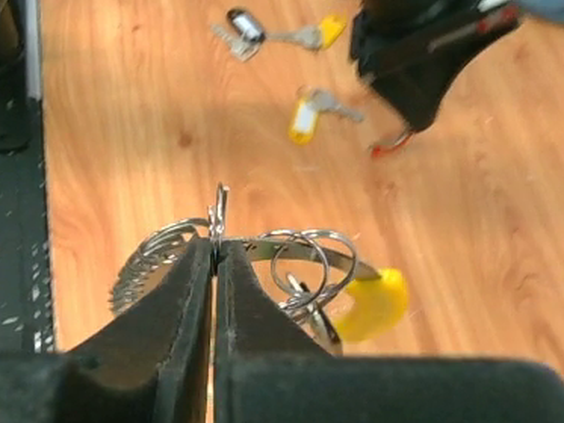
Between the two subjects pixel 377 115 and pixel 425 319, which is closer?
pixel 425 319

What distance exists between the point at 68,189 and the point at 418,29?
0.287 meters

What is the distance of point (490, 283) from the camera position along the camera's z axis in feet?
1.581

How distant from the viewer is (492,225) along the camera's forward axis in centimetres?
50.6

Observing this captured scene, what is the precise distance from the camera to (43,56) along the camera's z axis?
50.6cm

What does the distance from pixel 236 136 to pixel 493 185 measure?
22.7 cm

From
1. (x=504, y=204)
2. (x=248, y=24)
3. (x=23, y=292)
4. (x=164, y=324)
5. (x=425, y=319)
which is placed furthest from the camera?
(x=248, y=24)

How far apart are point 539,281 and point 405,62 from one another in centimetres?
23.5

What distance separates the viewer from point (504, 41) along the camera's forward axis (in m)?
0.603

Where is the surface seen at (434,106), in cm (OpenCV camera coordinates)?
(10.7, -7.4, 41.7)

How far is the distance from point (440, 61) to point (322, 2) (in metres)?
0.247

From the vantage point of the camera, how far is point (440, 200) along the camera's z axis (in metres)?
0.509

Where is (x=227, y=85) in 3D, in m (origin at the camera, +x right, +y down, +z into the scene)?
(-0.049, -0.114, 0.525)

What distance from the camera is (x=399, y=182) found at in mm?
510

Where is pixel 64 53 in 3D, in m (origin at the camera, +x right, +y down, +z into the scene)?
(-0.197, -0.143, 0.511)

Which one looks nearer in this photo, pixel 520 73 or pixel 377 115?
pixel 377 115

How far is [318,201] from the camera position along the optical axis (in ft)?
1.604

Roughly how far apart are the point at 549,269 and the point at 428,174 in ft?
0.403

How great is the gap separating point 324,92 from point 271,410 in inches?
20.37

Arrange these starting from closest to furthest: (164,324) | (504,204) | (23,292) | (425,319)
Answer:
(164,324), (23,292), (425,319), (504,204)

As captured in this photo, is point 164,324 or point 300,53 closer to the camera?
point 164,324

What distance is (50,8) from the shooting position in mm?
531

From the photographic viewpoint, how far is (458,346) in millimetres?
456
